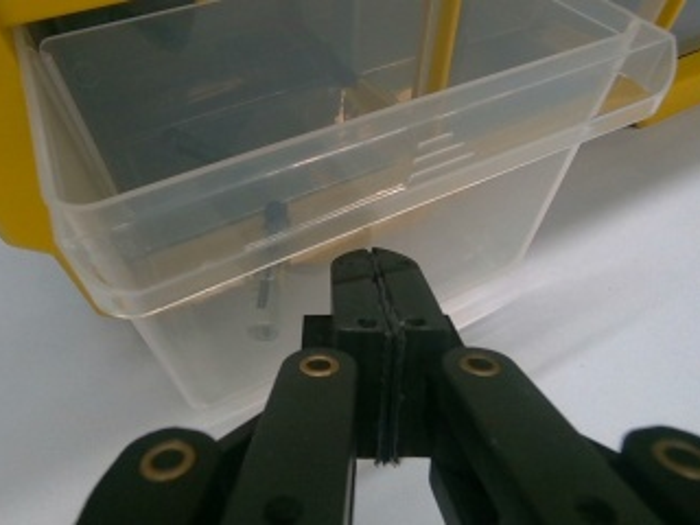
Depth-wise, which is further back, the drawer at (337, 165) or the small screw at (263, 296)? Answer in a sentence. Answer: Seen from the camera, of the drawer at (337, 165) and the small screw at (263, 296) the further one is the small screw.
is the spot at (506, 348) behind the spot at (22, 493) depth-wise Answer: Yes.
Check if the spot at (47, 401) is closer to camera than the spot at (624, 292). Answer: Yes.
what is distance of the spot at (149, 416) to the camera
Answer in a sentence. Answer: Along the camera's viewing axis, the spot at (149, 416) is 153 mm out.
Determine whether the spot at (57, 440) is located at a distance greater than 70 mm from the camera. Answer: Yes.
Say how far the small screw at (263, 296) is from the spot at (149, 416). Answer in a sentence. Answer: The straight-line distance between the small screw at (263, 296) and the spot at (149, 416) is 79 mm.
